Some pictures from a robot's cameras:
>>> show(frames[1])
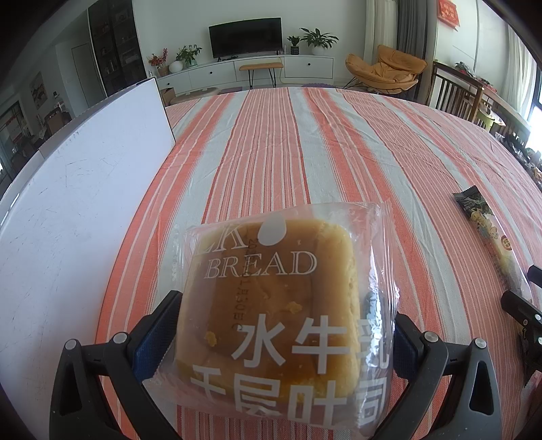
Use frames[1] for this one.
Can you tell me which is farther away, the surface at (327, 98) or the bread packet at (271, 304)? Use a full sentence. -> Between the surface at (327, 98) and the bread packet at (271, 304), the one lying at greater depth is the surface at (327, 98).
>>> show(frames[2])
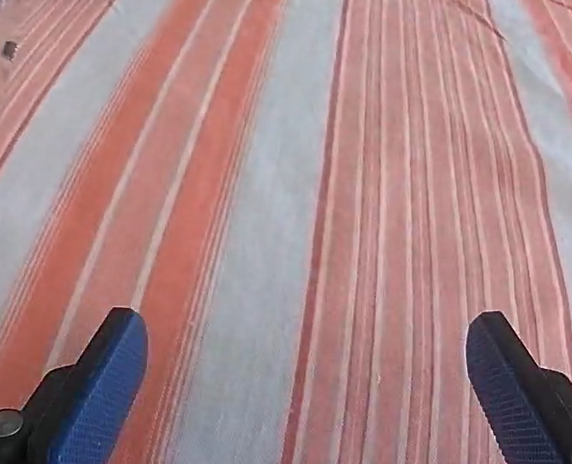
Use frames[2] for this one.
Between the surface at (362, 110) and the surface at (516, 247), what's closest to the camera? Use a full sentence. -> Out of the surface at (362, 110) and the surface at (516, 247), closest to the camera is the surface at (516, 247).
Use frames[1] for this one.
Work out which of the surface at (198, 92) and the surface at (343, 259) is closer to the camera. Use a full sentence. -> In the comparison between the surface at (198, 92) and the surface at (343, 259), the closer to the camera is the surface at (343, 259).
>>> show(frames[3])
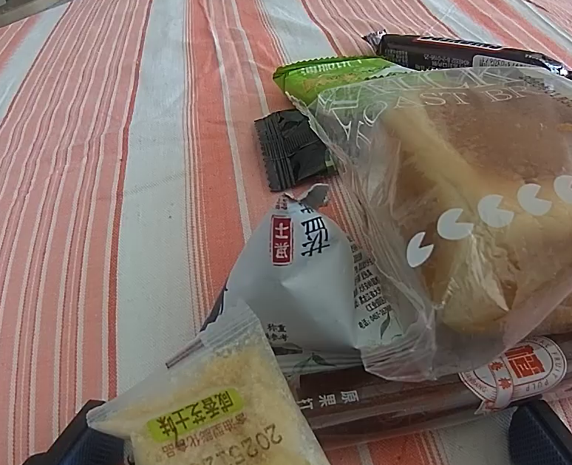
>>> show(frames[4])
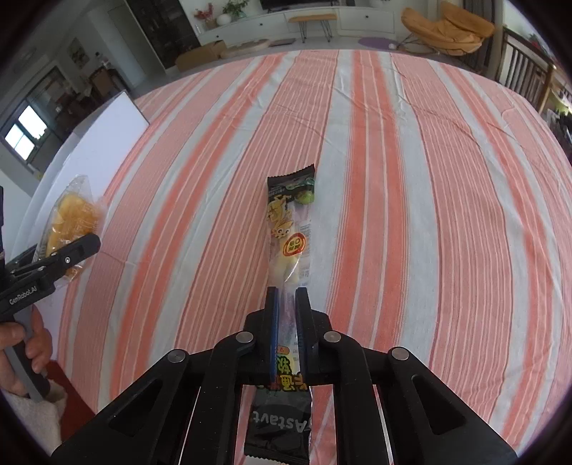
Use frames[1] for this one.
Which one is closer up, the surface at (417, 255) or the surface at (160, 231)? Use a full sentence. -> Of the surface at (417, 255) and the surface at (160, 231), the camera is closer to the surface at (417, 255).
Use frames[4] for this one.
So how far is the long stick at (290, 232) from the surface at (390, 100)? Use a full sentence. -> The long stick at (290, 232) and the surface at (390, 100) sit about 221 mm from each other.
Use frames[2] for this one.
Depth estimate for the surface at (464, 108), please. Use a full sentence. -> In camera coordinates, the surface at (464, 108) has a depth of 200 mm.
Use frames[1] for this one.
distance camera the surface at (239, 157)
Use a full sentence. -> Measured from the camera, the surface at (239, 157) is 204 mm away.
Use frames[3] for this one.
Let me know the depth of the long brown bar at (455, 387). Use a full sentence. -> The photo places the long brown bar at (455, 387) at a depth of 95 mm.
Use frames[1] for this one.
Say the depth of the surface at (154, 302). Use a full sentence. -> The surface at (154, 302) is at a depth of 117 mm.
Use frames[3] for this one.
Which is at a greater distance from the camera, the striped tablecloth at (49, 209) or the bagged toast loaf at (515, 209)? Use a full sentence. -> Between the striped tablecloth at (49, 209) and the bagged toast loaf at (515, 209), the one lying at greater depth is the striped tablecloth.
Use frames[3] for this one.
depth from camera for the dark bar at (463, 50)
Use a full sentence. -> From where the picture was taken, the dark bar at (463, 50) is about 193 mm away.
